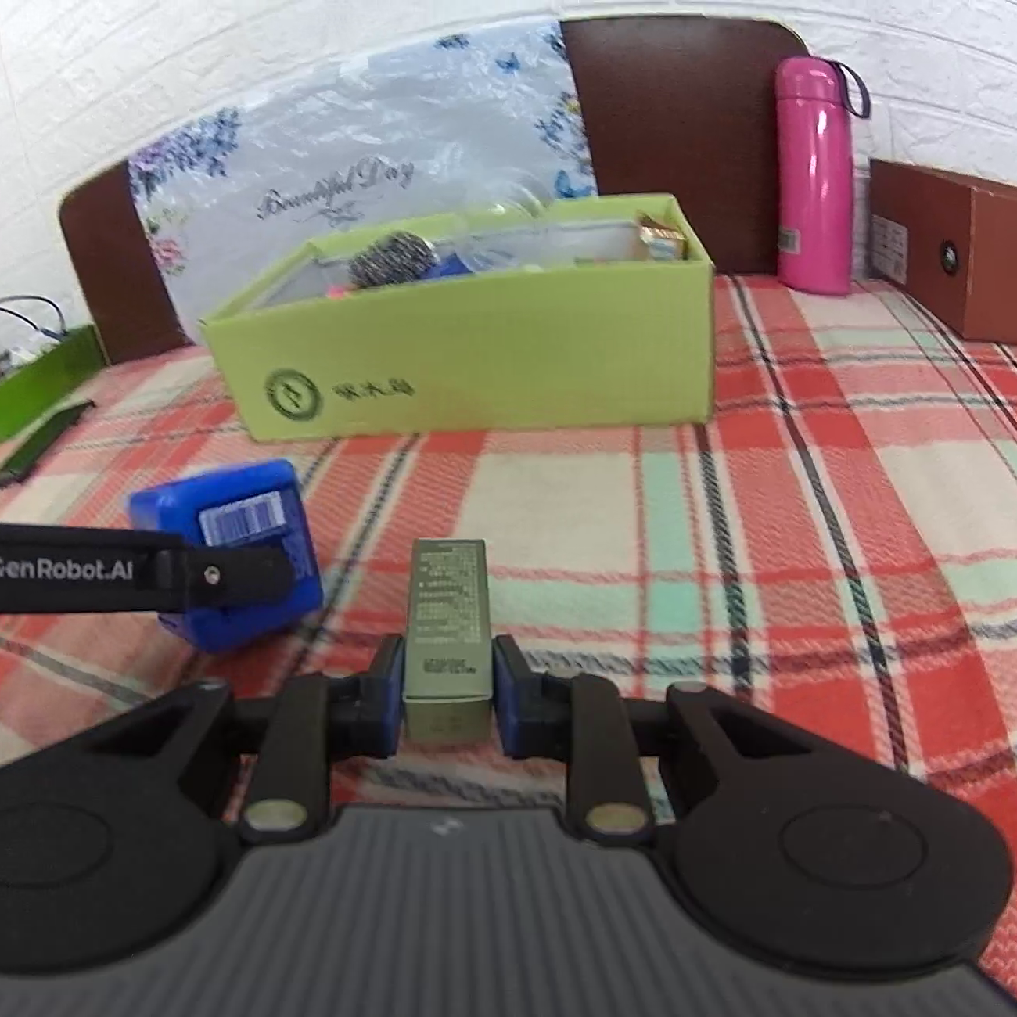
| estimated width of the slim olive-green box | 2.0 cm |
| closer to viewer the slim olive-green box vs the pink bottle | the slim olive-green box |
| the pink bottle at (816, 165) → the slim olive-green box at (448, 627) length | 43.7 cm |
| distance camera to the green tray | 56.7 cm |
